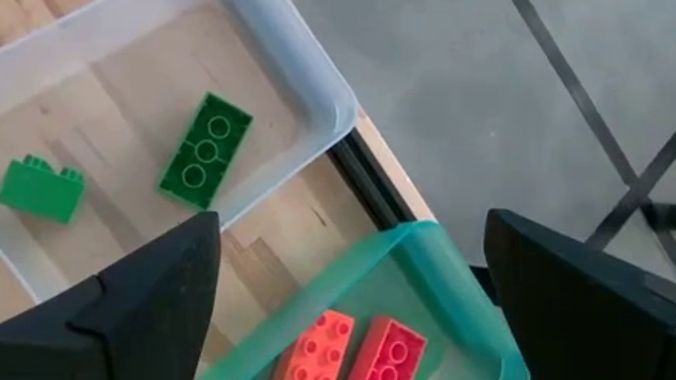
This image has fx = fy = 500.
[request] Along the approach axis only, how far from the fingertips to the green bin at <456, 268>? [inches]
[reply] 6.3 in or so.
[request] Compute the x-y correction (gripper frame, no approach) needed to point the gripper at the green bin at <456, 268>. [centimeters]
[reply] You'd move 7.7 cm right and 12.0 cm down.
